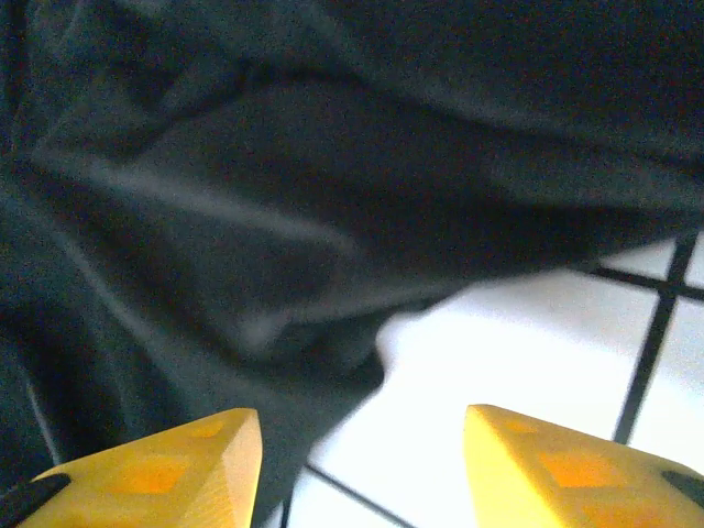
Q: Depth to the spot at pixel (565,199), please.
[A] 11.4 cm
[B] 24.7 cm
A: A
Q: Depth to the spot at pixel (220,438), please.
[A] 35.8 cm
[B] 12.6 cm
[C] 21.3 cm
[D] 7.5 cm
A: D
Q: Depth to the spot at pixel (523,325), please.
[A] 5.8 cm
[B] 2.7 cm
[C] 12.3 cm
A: C
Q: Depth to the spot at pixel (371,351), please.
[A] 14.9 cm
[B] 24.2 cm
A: A
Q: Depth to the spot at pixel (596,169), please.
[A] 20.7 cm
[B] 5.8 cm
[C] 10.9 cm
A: C
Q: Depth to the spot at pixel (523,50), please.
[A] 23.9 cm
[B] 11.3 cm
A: B
